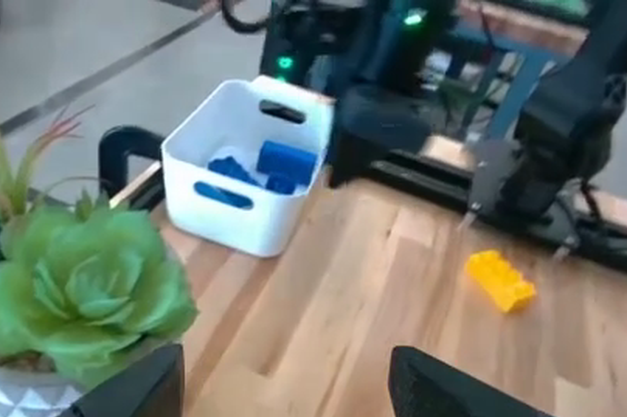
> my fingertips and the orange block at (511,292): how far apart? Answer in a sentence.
Measured at the fingertips, my distance to the orange block at (511,292) is 17.6 in.
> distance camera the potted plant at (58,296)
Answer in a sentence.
Relative to the camera, the potted plant at (58,296) sits at a depth of 8.7 in.
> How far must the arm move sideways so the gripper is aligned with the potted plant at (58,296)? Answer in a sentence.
The arm's lateral step to align the jaws with the potted plant at (58,296) is 3.7 in left.
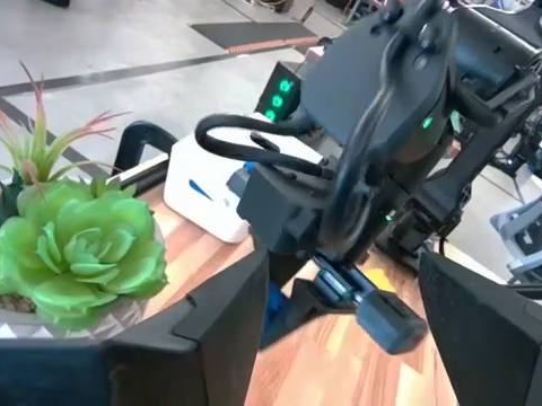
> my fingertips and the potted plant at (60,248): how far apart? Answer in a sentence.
Measured at the fingertips, my distance to the potted plant at (60,248) is 7.3 in.
